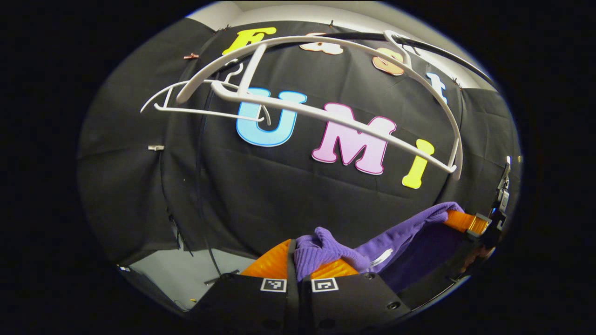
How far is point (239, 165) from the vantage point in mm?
708

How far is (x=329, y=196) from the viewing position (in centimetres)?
68.3

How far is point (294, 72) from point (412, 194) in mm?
892

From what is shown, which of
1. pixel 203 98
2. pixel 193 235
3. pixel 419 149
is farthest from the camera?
pixel 193 235

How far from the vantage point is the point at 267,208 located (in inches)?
29.42

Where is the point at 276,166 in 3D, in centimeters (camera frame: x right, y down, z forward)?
(-10.1, -2.1, 68.7)

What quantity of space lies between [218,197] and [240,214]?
0.175 meters

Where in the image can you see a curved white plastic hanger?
(326, 117)

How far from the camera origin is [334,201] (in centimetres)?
68.6

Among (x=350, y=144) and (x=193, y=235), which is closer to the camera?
(x=350, y=144)

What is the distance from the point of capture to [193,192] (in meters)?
0.764

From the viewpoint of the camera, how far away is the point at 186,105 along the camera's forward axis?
2.097 feet

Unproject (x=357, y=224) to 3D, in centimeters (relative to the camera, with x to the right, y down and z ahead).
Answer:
(31.3, 32.5, 68.7)

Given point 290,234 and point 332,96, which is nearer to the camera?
point 332,96

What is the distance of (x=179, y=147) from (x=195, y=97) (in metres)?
0.352

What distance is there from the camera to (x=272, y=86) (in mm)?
587

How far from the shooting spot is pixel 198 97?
62.6cm

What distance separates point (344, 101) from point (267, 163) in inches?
18.82
